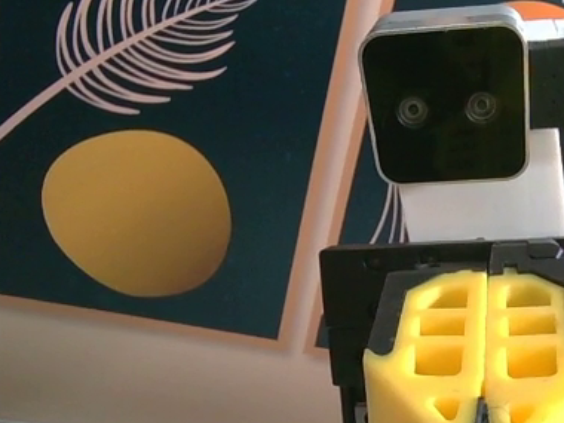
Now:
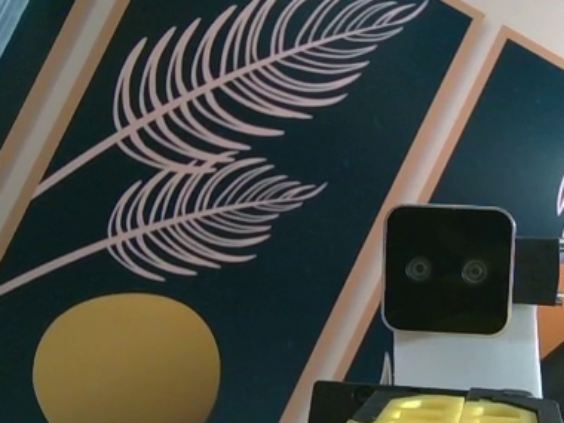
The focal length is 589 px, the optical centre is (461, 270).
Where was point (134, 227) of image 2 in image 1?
[86, 59]
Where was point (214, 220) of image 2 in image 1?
[168, 35]
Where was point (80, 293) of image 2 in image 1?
[60, 141]
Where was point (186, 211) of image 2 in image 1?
[134, 30]
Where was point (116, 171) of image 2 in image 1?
out of view
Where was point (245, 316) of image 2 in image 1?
[235, 136]
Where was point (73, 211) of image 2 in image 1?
[13, 52]
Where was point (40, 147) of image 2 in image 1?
out of view
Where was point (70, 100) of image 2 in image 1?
out of view
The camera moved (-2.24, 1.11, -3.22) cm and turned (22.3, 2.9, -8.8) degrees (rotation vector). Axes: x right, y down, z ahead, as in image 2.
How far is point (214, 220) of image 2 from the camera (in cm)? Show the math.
Match in image 1: (168, 35)
Lens distortion: small
With the camera's turn undone = (168, 35) rotated by (-22.3, -2.9, 8.8) degrees = (177, 232)
Disparity in x = 177 - 214 = -37 px
Pixels from centre = 177 - 461 = -284 px
Depth = (focal length * move right - pixels from centre * move ahead) / disparity = (589 * (-2.24) - (-284) * (-3.22)) / (-37) = (-1319.36 - 914.48) / (-37) = -2233.84 / (-37) = 60.4 cm
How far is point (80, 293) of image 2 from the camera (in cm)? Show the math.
Match in image 1: (60, 141)
Lens distortion: too large to triangulate
Depth by eye ~ 58.1 cm
